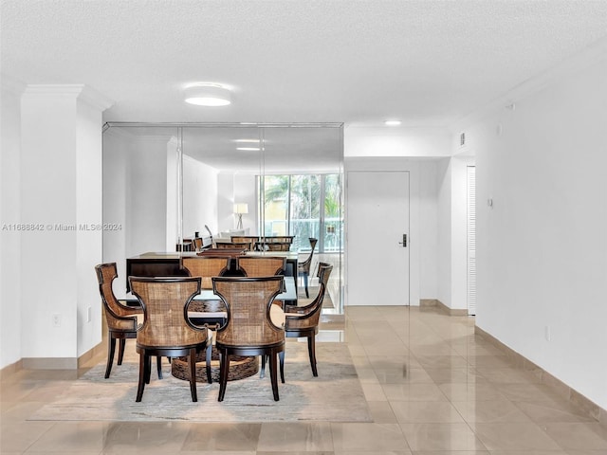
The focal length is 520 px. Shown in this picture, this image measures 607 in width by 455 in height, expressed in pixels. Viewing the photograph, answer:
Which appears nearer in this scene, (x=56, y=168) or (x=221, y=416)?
(x=221, y=416)

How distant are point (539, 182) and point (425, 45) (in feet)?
5.63

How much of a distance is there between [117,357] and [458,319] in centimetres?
424

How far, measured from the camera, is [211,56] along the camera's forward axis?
375cm

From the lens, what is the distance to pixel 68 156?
4.64m

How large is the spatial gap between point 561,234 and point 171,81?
11.2 ft

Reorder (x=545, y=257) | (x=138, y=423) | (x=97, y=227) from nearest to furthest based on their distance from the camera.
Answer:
(x=138, y=423), (x=545, y=257), (x=97, y=227)

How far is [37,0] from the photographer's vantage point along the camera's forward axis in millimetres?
2764

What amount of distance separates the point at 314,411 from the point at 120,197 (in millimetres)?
4004

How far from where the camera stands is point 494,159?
216 inches

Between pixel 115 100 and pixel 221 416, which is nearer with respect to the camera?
pixel 221 416

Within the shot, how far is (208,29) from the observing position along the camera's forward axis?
10.5 ft

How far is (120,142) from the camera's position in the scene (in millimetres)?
6445

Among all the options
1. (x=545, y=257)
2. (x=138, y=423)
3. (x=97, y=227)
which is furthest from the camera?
(x=97, y=227)

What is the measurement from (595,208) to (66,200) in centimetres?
424

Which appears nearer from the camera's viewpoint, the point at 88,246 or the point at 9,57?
the point at 9,57

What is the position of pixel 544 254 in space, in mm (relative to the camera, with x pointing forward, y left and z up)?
(4305, -1989, -223)

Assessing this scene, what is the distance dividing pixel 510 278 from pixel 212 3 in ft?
12.2

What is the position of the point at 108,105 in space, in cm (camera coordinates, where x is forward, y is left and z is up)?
(522, 195, 122)

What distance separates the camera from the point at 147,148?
639 centimetres

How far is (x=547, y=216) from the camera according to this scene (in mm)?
4258

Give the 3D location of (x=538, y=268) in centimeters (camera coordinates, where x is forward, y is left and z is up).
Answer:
(443, -199, -35)

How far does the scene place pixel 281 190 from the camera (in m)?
6.48
